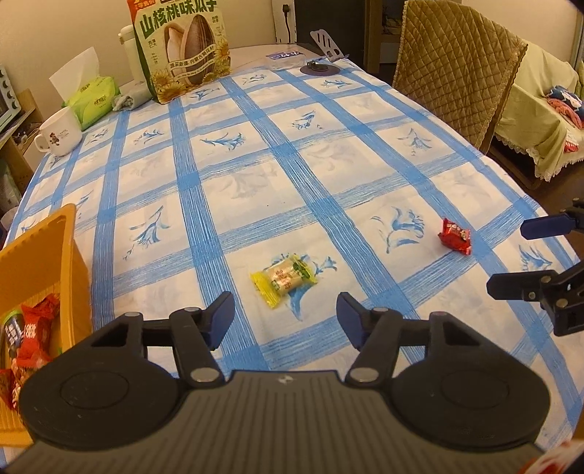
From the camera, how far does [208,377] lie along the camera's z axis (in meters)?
0.06

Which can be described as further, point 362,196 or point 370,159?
point 370,159

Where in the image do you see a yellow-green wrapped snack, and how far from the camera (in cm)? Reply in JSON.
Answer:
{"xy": [283, 281], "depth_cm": 20.4}

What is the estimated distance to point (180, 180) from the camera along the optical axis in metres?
0.31

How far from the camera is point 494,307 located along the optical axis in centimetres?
17.8

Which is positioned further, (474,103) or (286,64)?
(474,103)

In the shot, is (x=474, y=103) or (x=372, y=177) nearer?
(x=372, y=177)

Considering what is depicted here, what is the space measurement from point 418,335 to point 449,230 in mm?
168

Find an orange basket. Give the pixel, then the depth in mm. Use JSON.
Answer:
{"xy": [55, 237], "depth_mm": 200}

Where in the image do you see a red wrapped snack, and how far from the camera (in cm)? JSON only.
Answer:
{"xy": [454, 235], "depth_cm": 20.8}

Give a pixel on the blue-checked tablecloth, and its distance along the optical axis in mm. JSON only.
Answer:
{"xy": [256, 175], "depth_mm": 300}

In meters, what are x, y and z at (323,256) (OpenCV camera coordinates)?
(0.033, 0.022, 0.227)

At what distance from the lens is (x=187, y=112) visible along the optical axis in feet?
1.41

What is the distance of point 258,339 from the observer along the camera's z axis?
0.19m

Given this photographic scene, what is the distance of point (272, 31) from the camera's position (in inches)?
39.94

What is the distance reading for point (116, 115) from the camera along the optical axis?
0.49 metres

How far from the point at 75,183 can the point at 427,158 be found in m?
0.52

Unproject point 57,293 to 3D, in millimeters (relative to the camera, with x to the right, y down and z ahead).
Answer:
(-229, 64, 198)

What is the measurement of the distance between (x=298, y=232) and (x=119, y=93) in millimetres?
606

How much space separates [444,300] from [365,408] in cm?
18.3

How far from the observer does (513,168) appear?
129.7 centimetres
